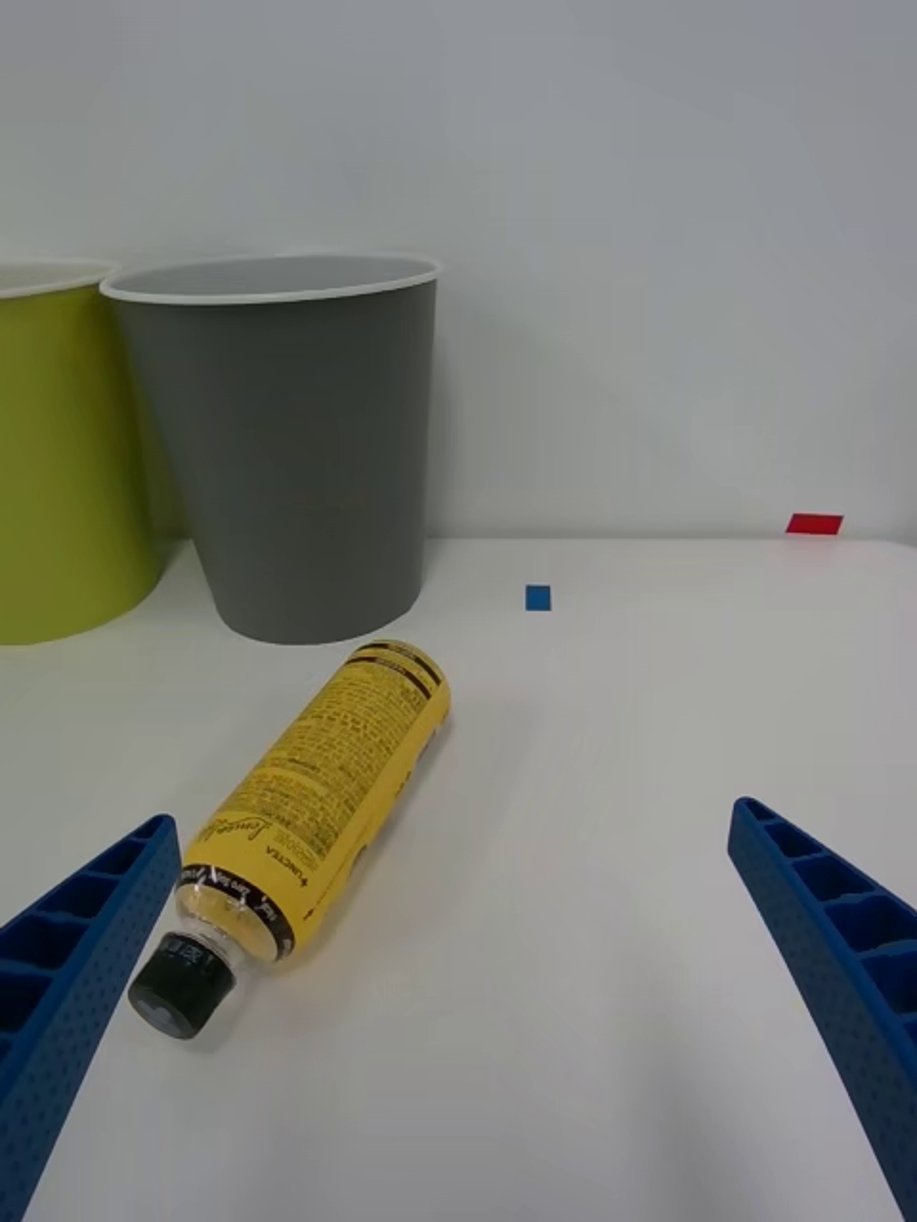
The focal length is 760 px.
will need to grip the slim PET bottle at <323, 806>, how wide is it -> Approximately 6.2 cm.
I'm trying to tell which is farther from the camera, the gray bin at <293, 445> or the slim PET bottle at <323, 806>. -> It would be the gray bin.
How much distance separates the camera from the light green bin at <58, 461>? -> It's 47.3 cm away.
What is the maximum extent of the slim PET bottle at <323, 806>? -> Estimated 20.6 cm.
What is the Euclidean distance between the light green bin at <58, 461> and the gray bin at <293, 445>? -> Around 16.3 cm, point to point.
